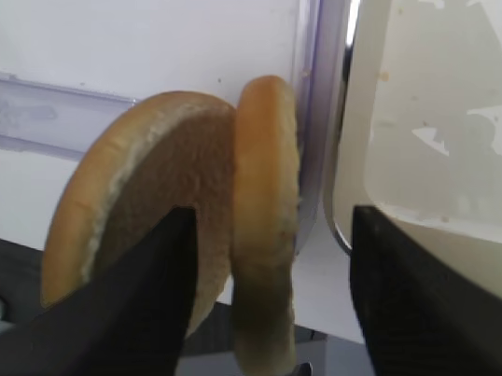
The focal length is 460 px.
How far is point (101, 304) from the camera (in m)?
0.073
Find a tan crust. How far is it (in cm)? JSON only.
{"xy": [266, 158], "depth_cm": 11.1}
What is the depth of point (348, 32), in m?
0.163
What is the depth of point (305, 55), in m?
0.171
